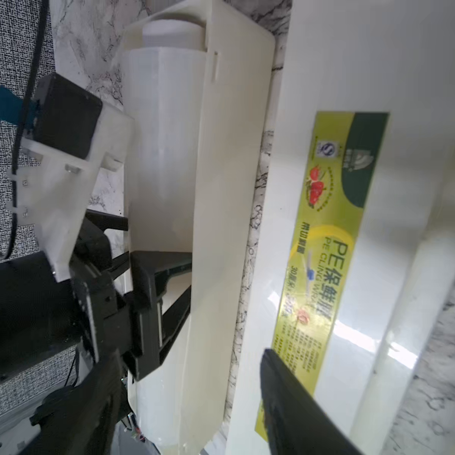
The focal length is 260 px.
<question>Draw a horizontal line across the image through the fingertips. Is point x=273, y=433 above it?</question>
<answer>No</answer>
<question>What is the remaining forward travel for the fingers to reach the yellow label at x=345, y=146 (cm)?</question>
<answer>Approx. 6.3cm</answer>
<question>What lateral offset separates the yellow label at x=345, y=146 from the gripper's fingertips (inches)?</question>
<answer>2.9in right</answer>
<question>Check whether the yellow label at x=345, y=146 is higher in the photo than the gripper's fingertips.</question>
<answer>Yes</answer>
